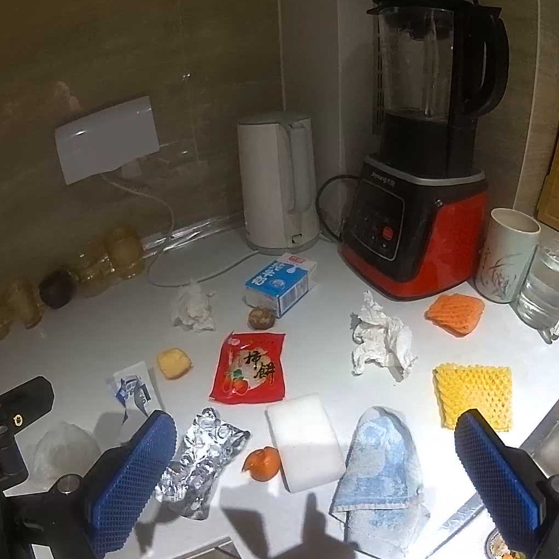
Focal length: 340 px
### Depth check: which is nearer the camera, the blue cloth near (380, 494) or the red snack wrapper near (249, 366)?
That's the blue cloth.

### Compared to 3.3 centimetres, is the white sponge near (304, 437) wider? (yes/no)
yes

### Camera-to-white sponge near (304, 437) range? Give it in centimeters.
Roughly 33 centimetres from the viewpoint.

